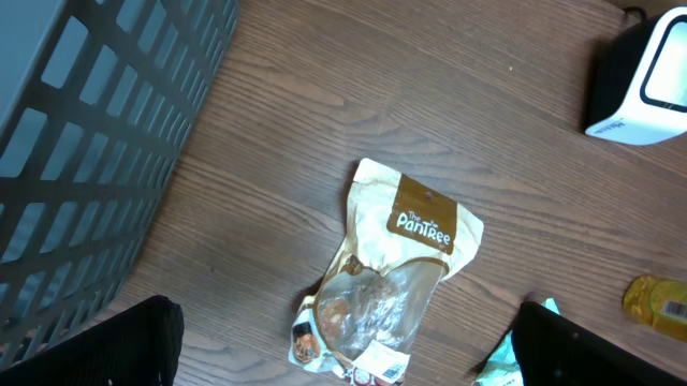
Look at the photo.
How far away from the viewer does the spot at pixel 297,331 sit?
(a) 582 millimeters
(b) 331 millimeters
b
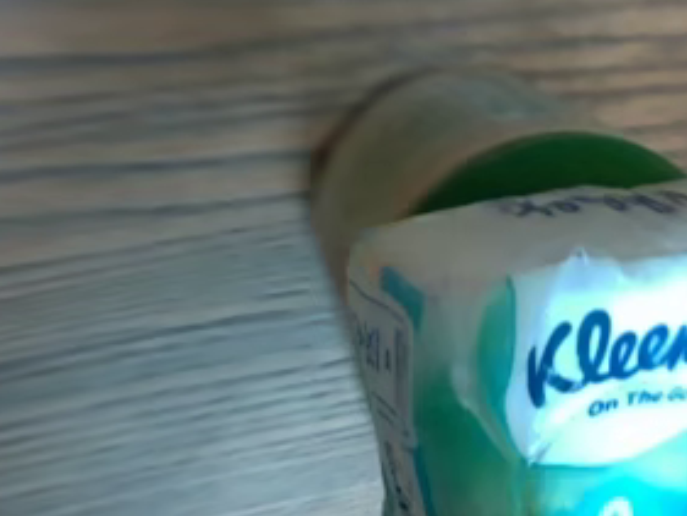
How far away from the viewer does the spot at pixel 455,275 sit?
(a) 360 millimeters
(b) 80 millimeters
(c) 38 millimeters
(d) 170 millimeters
b
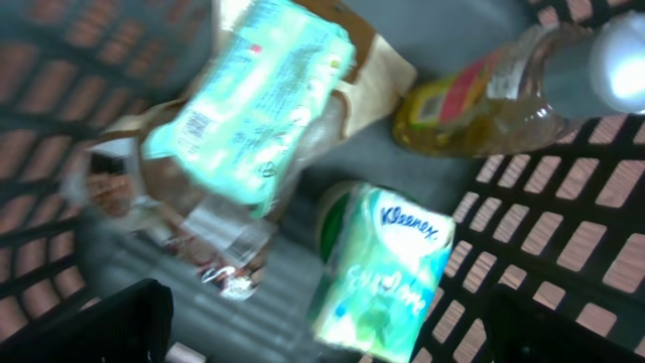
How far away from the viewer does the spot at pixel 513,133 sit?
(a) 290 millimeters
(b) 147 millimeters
b
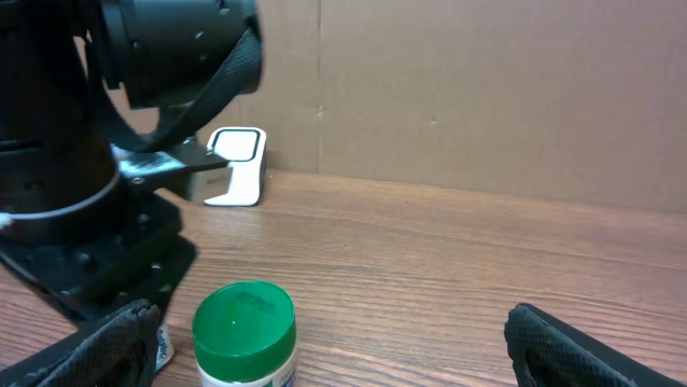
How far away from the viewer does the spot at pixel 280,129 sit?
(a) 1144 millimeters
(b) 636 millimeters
b
